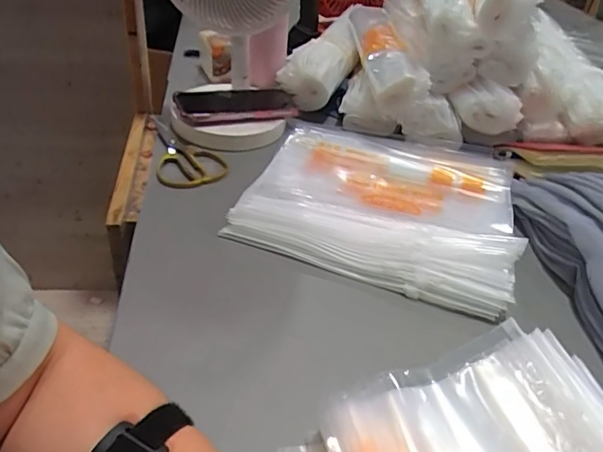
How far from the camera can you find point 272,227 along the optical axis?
533mm

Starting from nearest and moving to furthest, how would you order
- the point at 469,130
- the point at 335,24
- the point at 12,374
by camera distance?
the point at 12,374, the point at 469,130, the point at 335,24

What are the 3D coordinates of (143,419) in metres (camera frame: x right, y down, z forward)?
(-0.096, 0.117, 0.302)

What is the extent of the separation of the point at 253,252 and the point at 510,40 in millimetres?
471

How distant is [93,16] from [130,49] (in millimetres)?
61

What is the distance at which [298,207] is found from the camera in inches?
21.87

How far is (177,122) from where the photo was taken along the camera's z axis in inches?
27.32

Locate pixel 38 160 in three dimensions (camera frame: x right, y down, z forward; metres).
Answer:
(-0.447, -0.112, 0.848)

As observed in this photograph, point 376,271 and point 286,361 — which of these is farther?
point 376,271

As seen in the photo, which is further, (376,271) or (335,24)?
(335,24)

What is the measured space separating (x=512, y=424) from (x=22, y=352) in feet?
1.10

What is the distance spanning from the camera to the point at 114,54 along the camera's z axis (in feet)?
2.32

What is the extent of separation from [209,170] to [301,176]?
4.78 inches

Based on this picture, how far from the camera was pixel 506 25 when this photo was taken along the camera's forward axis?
68.6 cm

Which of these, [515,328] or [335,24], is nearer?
[515,328]

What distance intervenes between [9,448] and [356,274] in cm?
32.8

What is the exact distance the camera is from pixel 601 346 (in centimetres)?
48.2

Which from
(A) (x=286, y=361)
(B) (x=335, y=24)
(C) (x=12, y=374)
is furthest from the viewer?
(B) (x=335, y=24)

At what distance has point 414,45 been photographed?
0.79 meters

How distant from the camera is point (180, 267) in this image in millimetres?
512

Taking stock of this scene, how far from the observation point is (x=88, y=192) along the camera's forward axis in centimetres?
88.5

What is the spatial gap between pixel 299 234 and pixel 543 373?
0.26m

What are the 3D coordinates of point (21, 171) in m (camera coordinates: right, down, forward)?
(-0.488, -0.095, 0.868)
